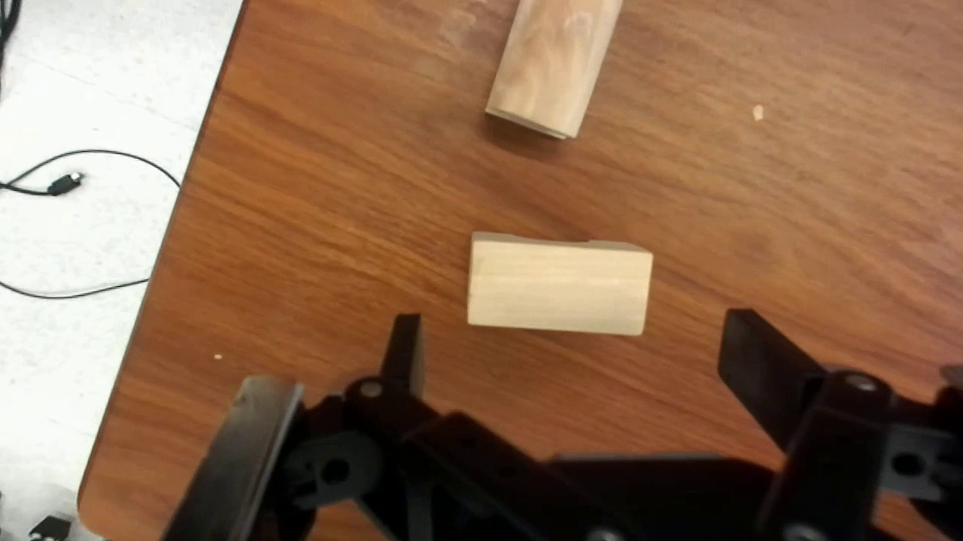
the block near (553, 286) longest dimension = 6 cm
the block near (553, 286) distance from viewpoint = 18 cm
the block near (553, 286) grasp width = 3 cm
